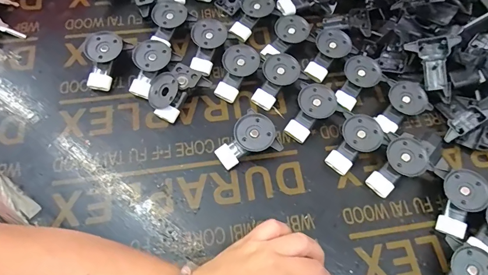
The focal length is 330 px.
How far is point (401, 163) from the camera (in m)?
0.343
